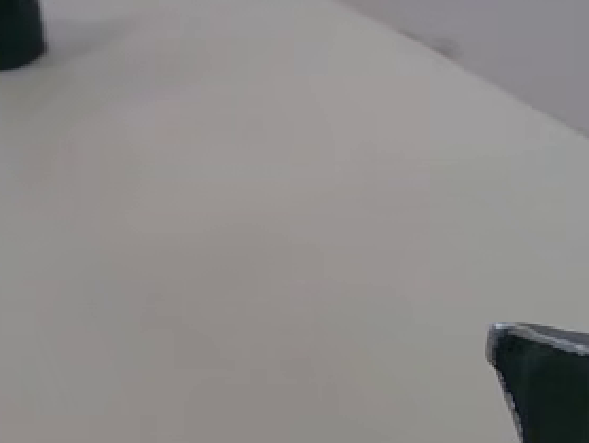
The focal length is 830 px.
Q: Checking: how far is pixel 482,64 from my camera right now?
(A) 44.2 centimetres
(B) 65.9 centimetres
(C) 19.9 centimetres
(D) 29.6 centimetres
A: (A)
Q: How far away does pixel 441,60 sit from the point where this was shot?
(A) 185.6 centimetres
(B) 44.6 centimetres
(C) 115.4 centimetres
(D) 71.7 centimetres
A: (B)
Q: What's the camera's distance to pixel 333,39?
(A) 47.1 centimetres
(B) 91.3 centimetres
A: (A)
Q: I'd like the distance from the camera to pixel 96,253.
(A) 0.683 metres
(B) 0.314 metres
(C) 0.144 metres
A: (B)
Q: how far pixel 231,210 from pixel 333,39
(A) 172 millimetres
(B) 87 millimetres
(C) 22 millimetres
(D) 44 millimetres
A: (A)
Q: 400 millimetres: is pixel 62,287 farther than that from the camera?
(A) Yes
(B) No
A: (B)
